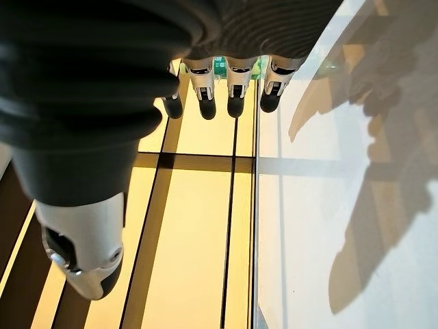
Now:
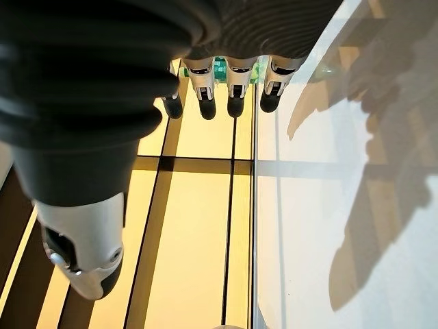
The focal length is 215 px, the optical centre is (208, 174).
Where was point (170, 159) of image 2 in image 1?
[170, 156]
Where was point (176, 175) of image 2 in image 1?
[176, 173]
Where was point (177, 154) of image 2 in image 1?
[177, 151]
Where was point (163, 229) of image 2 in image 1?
[162, 228]
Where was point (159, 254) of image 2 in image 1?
[158, 253]
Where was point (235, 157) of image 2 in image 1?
[236, 154]
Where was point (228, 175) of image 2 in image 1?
[229, 173]
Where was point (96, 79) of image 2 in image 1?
on the gripper
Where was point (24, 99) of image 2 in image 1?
on the gripper
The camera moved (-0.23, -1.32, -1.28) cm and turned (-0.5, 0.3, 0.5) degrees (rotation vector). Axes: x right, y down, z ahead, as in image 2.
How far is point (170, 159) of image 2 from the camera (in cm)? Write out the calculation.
Match in image 1: (170, 156)
Lens distortion: small
Without the rotation = (170, 156) rotated by (0.5, -0.3, -0.5) degrees = (169, 154)
Disparity in y = 154 - 159 = -5 px, too small to triangulate
Depth ≈ 71.4 cm
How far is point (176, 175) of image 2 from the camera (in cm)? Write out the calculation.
Match in image 1: (176, 173)
Lens distortion: small
Without the rotation = (176, 173) rotated by (0.5, -0.3, -0.5) degrees = (175, 171)
Disparity in y = 171 - 175 = -4 px, too small to triangulate
Depth ≈ 70.1 cm
